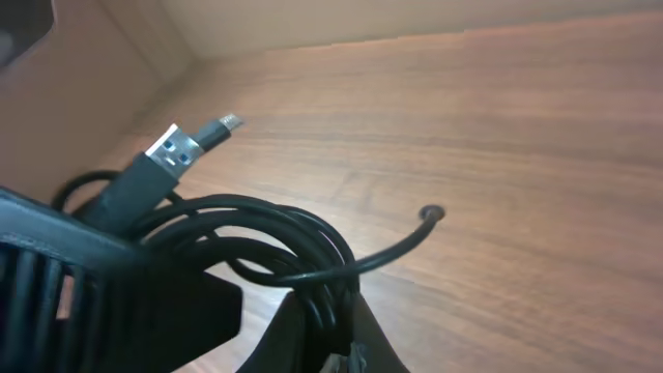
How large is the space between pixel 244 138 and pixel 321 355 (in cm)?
46.6

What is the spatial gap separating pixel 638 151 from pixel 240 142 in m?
0.46

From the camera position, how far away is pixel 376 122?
1.394 feet

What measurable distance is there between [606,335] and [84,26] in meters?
0.91

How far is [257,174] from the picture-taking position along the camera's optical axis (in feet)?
1.48

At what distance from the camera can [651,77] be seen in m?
0.31

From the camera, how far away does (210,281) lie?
9.9 cm

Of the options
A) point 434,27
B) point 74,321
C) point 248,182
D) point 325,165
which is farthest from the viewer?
point 434,27

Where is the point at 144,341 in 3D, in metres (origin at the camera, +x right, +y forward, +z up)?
(-0.047, 0.085, -0.040)

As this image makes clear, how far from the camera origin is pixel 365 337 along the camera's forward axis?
6.6cm

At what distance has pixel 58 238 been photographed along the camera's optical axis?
7.5cm

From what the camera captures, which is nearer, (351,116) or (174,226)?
(174,226)

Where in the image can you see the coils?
(270, 238)

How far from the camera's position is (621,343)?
201 millimetres

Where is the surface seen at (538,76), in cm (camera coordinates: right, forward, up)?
(23.3, 37.0, 12.2)

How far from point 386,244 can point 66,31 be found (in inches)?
29.49

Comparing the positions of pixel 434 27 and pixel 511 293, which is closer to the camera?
pixel 511 293

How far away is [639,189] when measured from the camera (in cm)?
25.3
